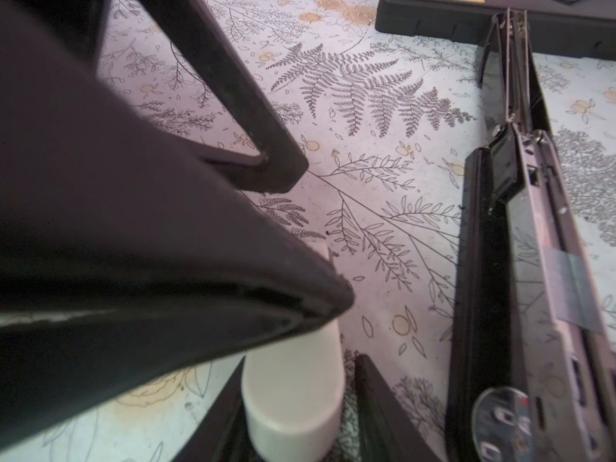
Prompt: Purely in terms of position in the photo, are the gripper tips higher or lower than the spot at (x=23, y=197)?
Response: Lower.

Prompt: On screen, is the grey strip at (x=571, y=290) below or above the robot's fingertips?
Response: Above.

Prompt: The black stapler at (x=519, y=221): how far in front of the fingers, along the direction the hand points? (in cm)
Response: 3.5 cm.

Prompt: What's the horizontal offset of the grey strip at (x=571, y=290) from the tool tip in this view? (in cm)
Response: Right: 8.7 cm.

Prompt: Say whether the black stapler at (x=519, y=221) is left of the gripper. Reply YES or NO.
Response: NO.

